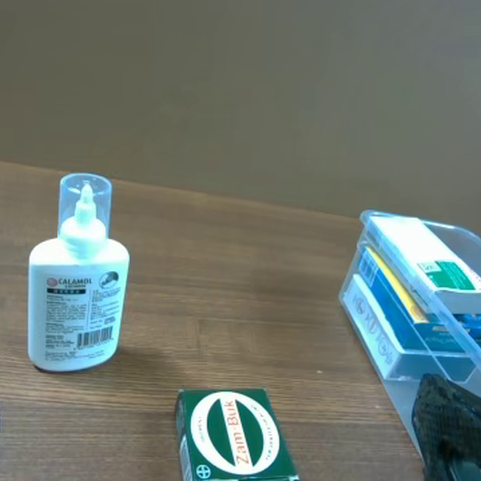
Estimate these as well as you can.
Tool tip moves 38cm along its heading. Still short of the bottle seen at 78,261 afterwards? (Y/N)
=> N
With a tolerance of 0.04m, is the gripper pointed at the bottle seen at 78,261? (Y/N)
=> N
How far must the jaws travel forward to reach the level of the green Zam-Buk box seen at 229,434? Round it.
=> about 0.11m
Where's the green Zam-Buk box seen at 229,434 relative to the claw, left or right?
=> right
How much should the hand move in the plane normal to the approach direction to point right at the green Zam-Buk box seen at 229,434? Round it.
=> 0.01m to the right and 0.15m down
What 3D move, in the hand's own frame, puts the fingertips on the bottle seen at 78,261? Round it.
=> 0.08m to the left, 0.05m down and 0.16m forward
